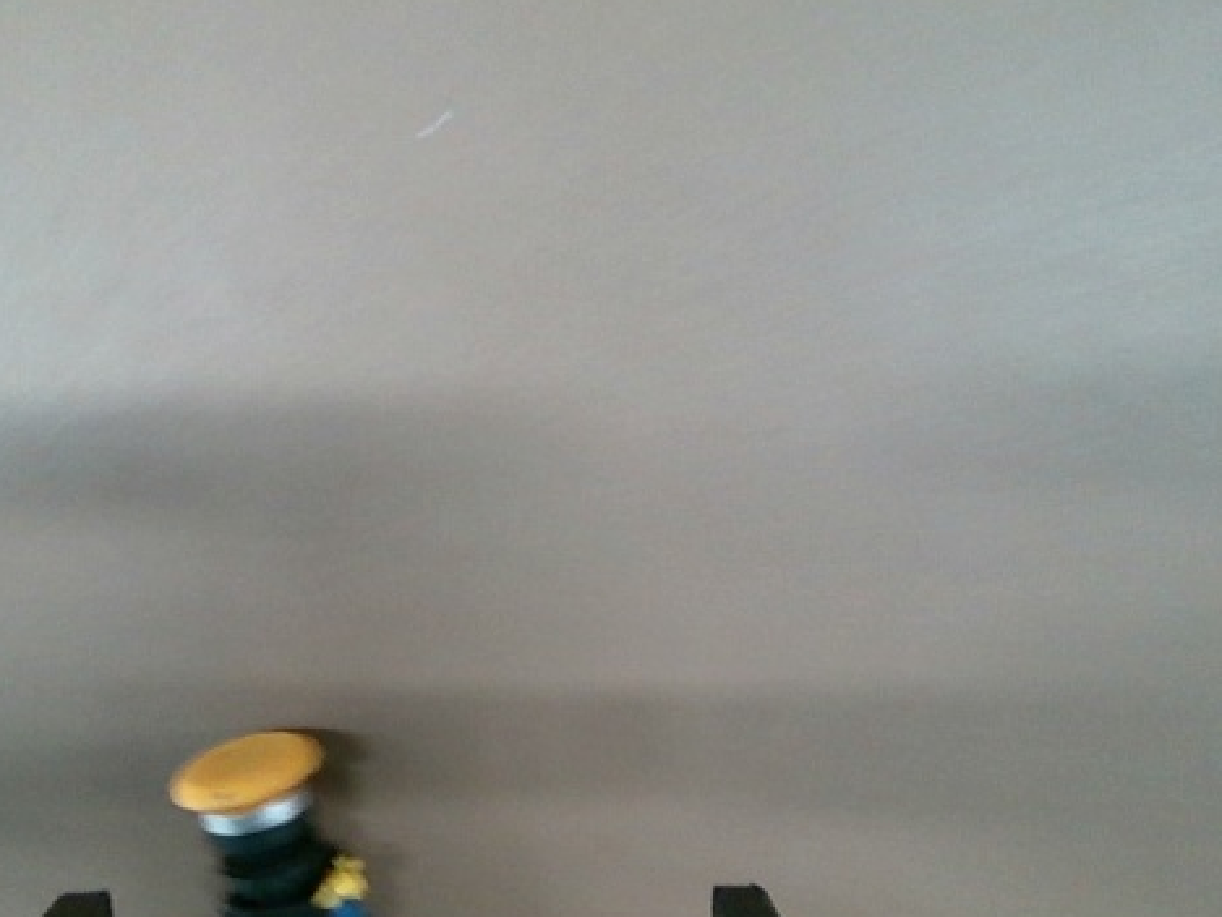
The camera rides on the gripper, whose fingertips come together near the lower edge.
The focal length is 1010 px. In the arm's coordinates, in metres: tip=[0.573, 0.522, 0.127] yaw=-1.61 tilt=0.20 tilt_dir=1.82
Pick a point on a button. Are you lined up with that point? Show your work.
Button: at (267, 876)
Spot straight below the gripper: (523, 671)
Offset right in the picture ≈ -0.073 m
Offset up in the picture ≈ -0.060 m
Picture right, in the arm's axes = (cos(yaw), sin(yaw)) = (cos(-1.61), sin(-1.61)) = (-0.039, -0.999)
Picture up, in the arm's axes = (-sin(yaw), cos(yaw)) = (0.999, -0.039)
Move = offset right × picture right + offset up × picture up = -0.073 × (-0.039, -0.999) + (-0.060) × (0.999, -0.039) = (-0.057, 0.075) m
Target = tip + move = (0.573, 0.522) + (-0.057, 0.075) = (0.516, 0.597) m
Distance to move = √((-0.057)² + 0.075²) = 0.094 m
Lined up (within 0.02 m)? 0.094 ≥ 0.02, so no
